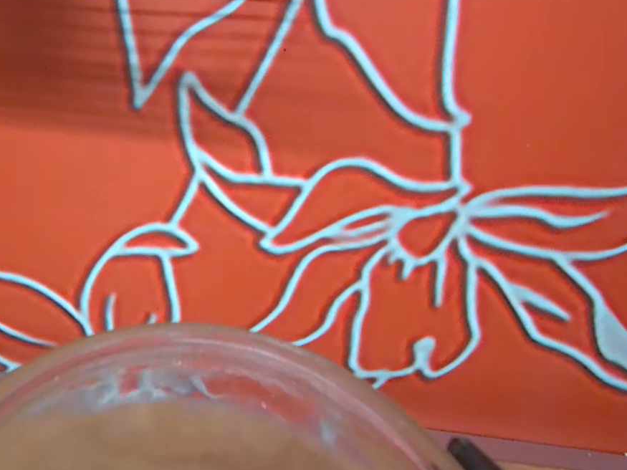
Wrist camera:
Is the surface at (186, 194) less than 400 mm out from the lens? True or false?
Answer: True
Is the surface at (301, 281) less than 700 mm out from the lens? True or false?
Answer: True
Is the surface at (104, 259) less than 190 mm out from the lens? True or false?
Answer: False
Is the surface at (470, 103) less than 570 mm out from the lens? True or false?
Answer: True
Is the surface at (69, 284) less than 660 mm out from the lens? True or false?
Answer: True
Is the surface at (128, 168) less than 600 mm out from the lens? True or false?
Answer: True
Looking at this photo, what's the depth of the surface at (398, 204)?
Answer: 325 mm.
how far is it the surface at (69, 284) to the surface at (398, 204)
Answer: Roughly 230 mm in a straight line.
